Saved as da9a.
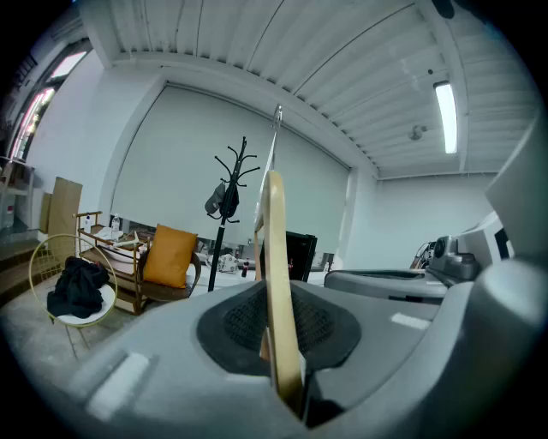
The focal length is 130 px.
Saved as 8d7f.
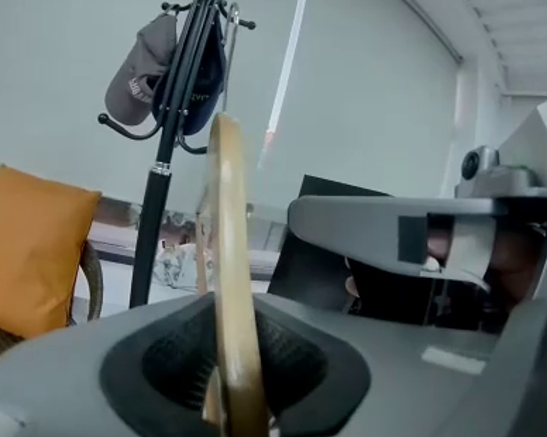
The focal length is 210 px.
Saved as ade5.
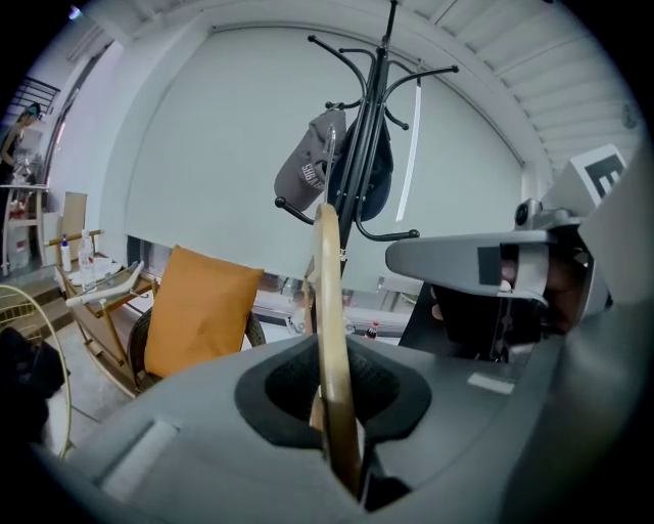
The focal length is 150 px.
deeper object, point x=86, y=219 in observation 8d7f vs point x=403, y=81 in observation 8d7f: point x=403, y=81 in observation 8d7f
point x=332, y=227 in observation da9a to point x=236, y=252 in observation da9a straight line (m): 1.7
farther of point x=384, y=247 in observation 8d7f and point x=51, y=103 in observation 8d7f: point x=51, y=103 in observation 8d7f
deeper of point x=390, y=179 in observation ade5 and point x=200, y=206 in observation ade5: point x=200, y=206 in observation ade5
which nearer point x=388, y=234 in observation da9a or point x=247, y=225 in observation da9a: point x=247, y=225 in observation da9a
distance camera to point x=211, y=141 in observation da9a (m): 1.3
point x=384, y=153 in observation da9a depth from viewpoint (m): 2.0
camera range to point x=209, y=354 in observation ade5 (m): 0.4
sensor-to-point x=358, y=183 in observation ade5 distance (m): 0.3
